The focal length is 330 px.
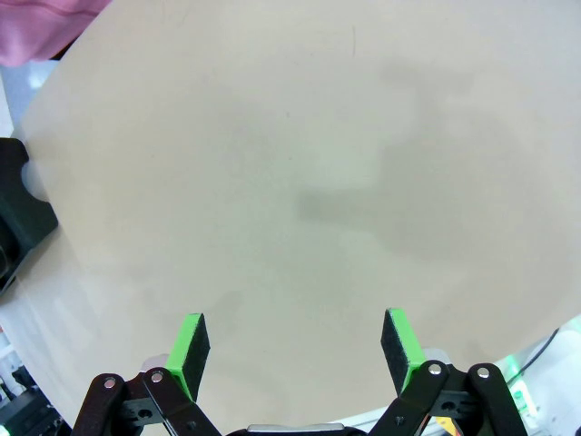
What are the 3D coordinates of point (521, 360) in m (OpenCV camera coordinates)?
(0.369, 0.225, 0.406)

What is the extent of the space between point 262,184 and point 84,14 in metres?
0.483

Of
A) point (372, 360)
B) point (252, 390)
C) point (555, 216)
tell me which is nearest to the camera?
point (555, 216)

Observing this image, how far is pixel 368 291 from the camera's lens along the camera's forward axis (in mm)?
313

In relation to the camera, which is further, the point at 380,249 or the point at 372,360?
the point at 372,360

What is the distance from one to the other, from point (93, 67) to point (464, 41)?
1.338 ft

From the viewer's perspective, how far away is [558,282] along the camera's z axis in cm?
26.3

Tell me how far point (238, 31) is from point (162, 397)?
0.307 meters

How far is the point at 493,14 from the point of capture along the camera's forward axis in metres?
0.221

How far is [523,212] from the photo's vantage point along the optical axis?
0.851 feet

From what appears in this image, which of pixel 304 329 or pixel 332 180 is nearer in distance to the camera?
pixel 332 180

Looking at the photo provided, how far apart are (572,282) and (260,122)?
0.369 metres

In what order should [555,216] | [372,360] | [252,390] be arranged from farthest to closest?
1. [252,390]
2. [372,360]
3. [555,216]

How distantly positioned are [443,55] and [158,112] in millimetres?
286

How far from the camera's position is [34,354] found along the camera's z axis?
51.4 cm

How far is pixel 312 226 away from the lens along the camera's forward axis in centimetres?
31.0

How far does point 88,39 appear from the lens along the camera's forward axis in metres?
0.316

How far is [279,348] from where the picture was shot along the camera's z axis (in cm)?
35.3

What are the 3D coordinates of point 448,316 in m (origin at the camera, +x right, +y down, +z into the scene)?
(0.158, 0.098, 0.301)

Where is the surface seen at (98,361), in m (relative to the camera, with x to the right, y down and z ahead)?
(-0.322, 0.235, 0.446)

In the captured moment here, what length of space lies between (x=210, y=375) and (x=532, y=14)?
55.4 cm

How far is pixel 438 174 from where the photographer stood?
272mm

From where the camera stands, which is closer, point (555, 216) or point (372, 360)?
point (555, 216)
